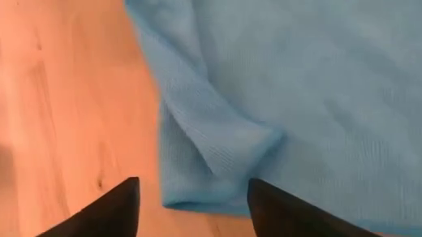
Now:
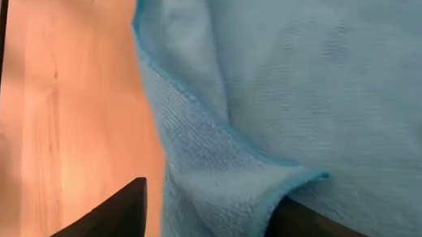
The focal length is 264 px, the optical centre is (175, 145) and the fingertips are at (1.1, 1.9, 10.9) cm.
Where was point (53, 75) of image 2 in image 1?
[37, 48]
